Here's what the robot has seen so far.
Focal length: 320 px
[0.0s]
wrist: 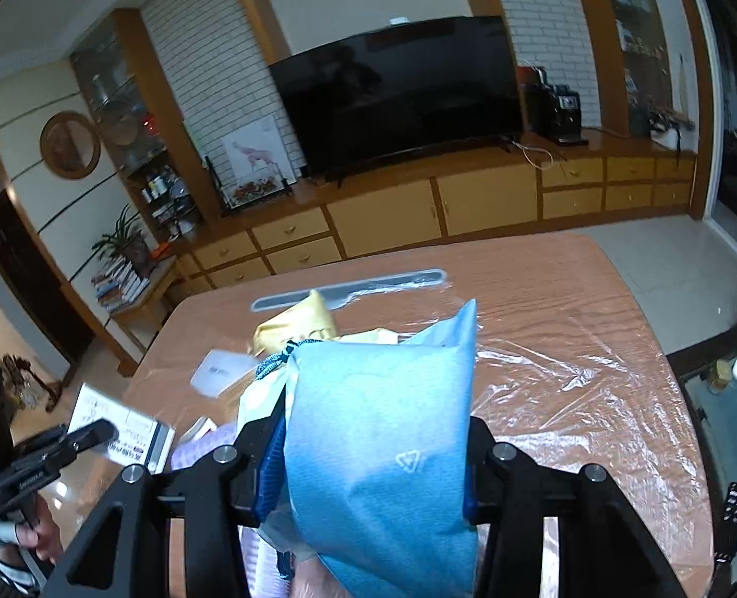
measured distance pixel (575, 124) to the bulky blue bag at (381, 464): 202.2 cm
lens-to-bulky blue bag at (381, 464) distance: 7.2 cm
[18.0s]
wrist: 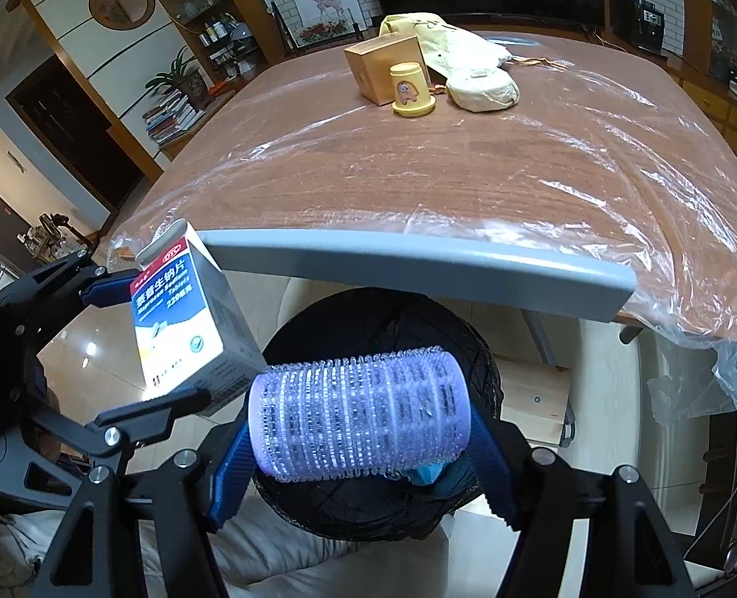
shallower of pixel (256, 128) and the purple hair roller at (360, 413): the purple hair roller at (360, 413)
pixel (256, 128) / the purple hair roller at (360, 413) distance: 35.0 cm
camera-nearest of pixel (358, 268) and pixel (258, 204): pixel (358, 268)
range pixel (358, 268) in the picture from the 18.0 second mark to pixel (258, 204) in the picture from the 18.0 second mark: 11.6 cm
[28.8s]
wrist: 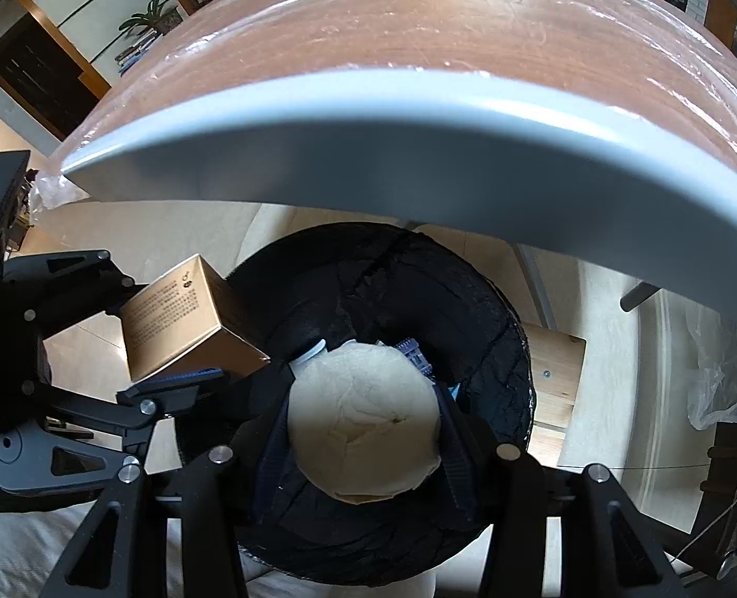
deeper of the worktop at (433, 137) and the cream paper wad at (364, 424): the cream paper wad
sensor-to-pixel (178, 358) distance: 11.7 cm
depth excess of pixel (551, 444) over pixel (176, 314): 21.0 cm
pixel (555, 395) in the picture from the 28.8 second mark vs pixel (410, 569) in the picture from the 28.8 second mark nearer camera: pixel (410, 569) in the picture from the 28.8 second mark
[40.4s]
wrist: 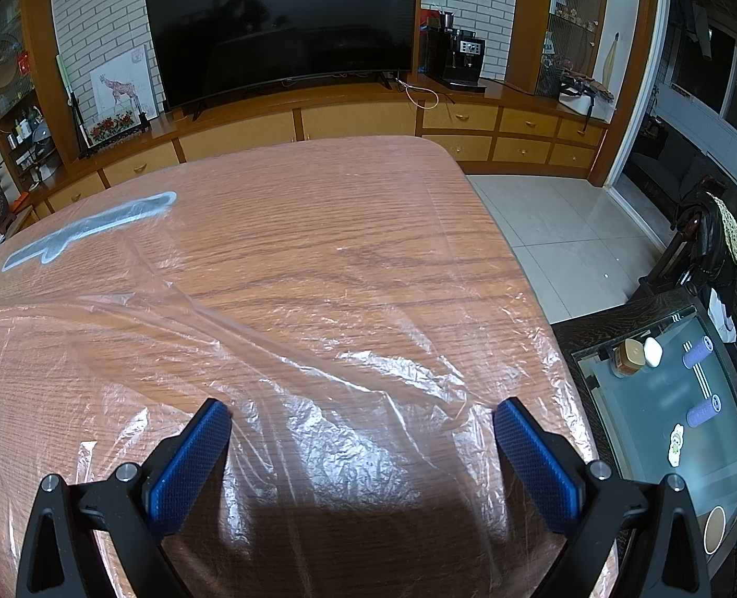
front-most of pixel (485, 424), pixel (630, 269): pixel (485, 424)
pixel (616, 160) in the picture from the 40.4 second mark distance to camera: 163.3 cm
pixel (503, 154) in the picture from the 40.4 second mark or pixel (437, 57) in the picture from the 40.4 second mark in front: pixel (437, 57) in the picture from the 40.4 second mark
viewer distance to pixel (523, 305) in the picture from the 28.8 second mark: 79.6 cm
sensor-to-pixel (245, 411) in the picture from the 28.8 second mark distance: 25.0 cm
